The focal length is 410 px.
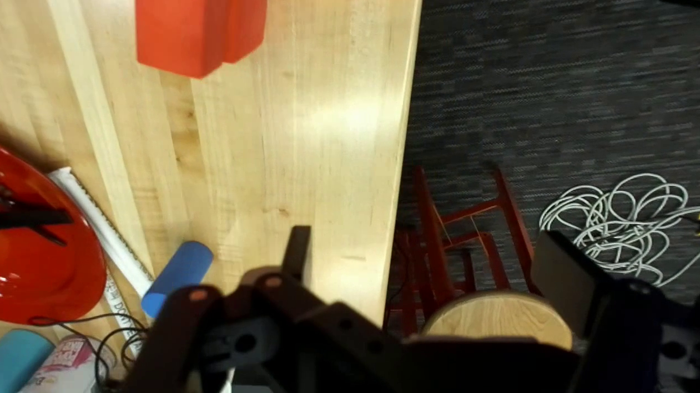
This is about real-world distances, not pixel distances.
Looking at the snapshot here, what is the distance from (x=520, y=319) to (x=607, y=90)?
89.1 cm

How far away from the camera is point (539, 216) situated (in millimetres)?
1616

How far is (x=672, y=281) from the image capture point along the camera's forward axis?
1.77 m

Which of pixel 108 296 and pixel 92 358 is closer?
pixel 108 296

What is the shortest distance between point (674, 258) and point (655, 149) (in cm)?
56.6

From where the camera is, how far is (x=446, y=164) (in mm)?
1518

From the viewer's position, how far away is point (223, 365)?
110mm

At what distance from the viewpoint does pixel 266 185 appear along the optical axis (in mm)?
392

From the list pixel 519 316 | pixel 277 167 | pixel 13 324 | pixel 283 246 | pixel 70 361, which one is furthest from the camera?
pixel 519 316

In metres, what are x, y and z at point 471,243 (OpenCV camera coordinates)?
(0.484, 0.189, 1.629)

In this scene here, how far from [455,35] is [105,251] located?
117.3 centimetres

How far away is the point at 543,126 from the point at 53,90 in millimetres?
1422

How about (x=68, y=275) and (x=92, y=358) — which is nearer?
(x=68, y=275)

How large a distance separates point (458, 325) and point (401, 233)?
29.40 inches

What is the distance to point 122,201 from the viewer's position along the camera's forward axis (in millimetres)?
415

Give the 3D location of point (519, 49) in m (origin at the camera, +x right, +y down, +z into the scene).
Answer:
(0.535, -0.466, 1.284)

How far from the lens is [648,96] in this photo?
134.6cm

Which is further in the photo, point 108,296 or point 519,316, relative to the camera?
point 519,316

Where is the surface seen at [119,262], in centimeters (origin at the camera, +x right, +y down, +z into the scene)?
(-25.3, 7.2, 44.5)

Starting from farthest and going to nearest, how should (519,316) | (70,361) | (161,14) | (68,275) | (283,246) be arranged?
(519,316), (70,361), (68,275), (283,246), (161,14)

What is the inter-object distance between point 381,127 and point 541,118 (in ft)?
4.09

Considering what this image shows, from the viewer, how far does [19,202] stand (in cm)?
41.4

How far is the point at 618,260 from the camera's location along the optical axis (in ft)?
5.66
